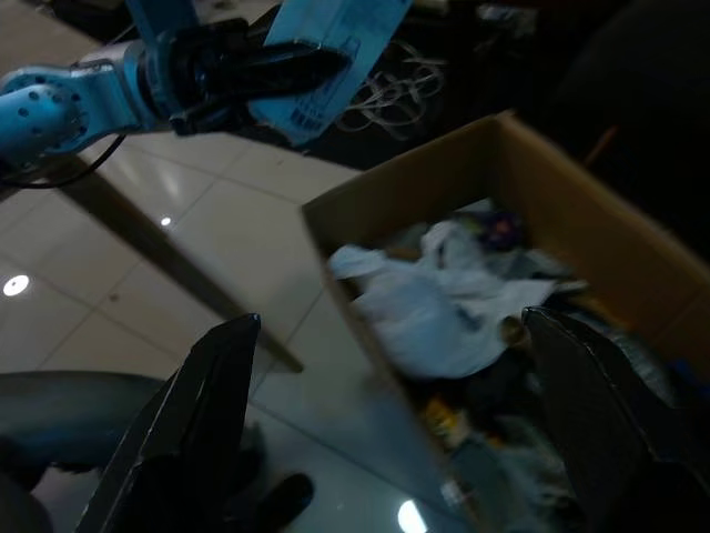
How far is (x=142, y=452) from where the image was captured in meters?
0.066

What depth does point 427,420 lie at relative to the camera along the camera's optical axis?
425mm

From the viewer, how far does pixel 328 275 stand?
1.731 ft

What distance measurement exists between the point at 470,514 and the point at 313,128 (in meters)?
0.306

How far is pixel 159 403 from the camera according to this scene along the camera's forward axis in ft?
0.247

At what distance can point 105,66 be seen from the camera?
26.7cm

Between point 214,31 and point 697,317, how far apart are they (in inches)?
17.00

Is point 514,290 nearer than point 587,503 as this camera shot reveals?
No

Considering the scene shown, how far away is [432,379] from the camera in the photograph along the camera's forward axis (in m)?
0.441

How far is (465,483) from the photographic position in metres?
0.376

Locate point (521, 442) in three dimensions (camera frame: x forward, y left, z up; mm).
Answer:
(397, -148, -161)

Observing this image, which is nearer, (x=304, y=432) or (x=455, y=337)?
(x=455, y=337)

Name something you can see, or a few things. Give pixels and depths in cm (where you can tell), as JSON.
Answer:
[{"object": "held packet", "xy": [330, 26], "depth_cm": 23.0}, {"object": "box", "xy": [366, 211]}]

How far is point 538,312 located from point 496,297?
15.78 inches

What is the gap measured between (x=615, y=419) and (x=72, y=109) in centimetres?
30.7

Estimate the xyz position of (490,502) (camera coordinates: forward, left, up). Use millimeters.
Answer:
(367, -111, -198)

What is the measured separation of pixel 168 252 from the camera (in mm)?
643
